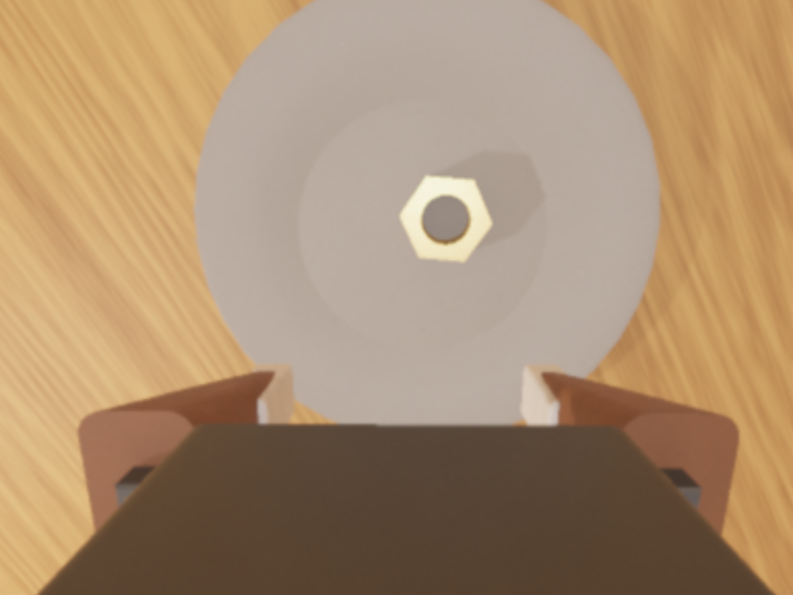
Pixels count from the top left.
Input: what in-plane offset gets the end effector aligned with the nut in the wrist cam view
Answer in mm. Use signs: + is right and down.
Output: (28, -34)
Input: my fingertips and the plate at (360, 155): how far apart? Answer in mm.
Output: 142
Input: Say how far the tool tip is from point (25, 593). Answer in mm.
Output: 402
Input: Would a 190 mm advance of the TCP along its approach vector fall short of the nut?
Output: no
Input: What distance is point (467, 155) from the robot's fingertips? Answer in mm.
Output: 140
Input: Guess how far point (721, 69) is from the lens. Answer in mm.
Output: 208
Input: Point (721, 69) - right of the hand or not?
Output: yes
